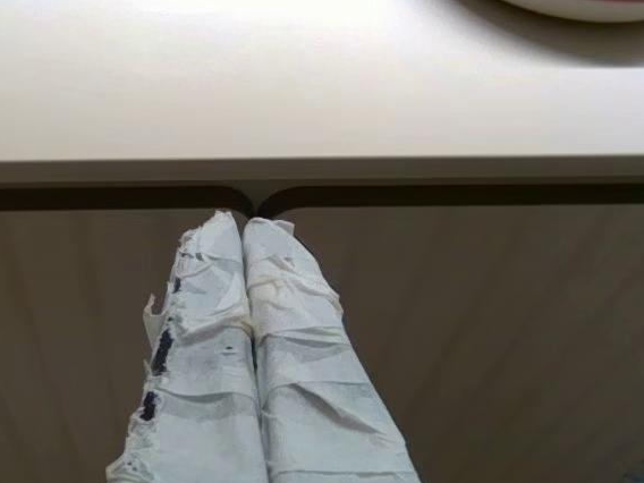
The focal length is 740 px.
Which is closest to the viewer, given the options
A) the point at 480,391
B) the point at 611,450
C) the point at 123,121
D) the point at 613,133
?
the point at 123,121

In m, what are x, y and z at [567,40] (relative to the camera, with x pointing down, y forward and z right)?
(-0.115, 0.468, 0.136)

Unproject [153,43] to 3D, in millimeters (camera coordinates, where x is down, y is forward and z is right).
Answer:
(-112, 416, -96)

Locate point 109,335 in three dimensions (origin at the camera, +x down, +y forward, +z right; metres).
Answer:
(0.062, 0.479, -0.143)

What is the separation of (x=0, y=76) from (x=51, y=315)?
153 millimetres

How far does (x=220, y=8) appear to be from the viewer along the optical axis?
0.443 metres

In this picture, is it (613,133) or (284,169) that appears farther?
(613,133)

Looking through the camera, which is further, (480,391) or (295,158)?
(480,391)

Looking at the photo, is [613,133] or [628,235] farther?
[628,235]

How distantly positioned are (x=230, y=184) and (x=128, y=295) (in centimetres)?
10.9

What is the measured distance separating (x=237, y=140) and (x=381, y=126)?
2.96 inches

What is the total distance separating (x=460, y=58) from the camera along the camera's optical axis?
0.444 m

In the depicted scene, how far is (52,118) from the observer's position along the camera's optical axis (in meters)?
0.368

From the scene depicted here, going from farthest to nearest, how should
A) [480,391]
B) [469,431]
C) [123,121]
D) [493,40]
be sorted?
[469,431], [480,391], [493,40], [123,121]

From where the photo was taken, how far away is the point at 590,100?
1.428ft

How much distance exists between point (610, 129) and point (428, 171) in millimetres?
98

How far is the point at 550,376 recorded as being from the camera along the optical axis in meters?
0.607

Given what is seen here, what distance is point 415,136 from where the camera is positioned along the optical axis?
398 millimetres

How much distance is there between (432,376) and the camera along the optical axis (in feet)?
1.924

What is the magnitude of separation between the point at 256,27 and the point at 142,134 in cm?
10.9

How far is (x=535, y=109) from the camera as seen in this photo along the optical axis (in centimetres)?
42.4

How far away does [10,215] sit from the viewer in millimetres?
372

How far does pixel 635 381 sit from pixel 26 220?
48.7 cm
